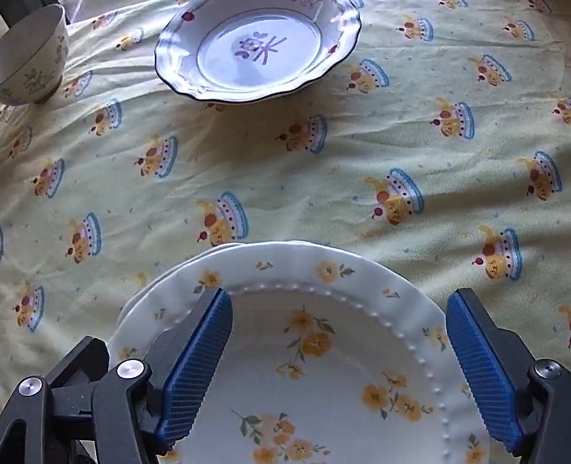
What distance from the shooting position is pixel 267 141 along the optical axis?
265mm

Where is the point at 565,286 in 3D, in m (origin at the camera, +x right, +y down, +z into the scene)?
(0.184, 0.042, 0.196)

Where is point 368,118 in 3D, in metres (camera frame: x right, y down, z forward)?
(0.061, -0.085, 0.263)

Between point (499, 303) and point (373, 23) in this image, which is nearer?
point (499, 303)

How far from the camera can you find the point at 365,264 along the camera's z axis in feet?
0.588

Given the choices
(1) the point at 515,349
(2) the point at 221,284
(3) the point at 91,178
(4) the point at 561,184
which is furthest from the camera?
(3) the point at 91,178

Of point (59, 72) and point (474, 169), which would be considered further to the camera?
point (59, 72)

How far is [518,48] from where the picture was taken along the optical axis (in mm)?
273

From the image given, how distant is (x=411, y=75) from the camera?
274 mm

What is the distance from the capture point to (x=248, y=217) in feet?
0.804

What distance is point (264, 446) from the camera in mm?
172

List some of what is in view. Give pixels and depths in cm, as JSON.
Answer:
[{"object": "yellow patterned tablecloth", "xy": [463, 159], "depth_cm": 23.7}]

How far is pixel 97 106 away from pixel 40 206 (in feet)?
0.349

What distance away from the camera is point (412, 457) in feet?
0.485

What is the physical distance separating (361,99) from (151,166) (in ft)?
0.560

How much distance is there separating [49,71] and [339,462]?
1.299 feet

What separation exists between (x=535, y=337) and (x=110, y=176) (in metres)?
0.327

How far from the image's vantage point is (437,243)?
0.220 meters
